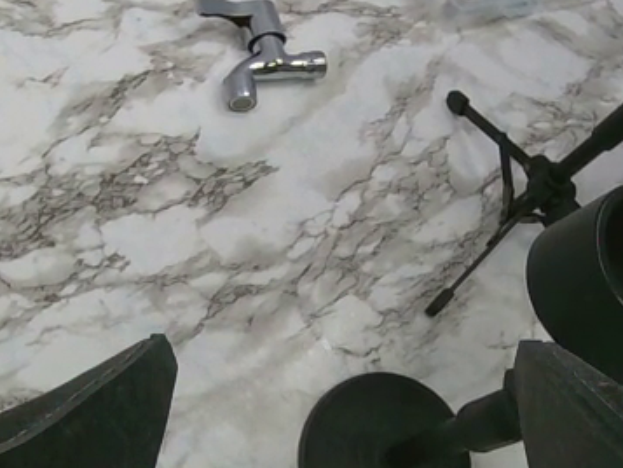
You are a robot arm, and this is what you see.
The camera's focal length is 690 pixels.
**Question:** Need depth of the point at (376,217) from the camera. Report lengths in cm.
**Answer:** The depth is 49 centimetres.

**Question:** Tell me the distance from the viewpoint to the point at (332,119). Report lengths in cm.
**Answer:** It's 51 centimetres away.

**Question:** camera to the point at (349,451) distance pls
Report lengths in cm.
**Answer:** The point at (349,451) sits about 39 centimetres away.

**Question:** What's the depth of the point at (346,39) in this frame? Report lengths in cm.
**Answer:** That's 56 centimetres.

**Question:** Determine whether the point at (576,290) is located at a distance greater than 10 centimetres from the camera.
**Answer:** yes

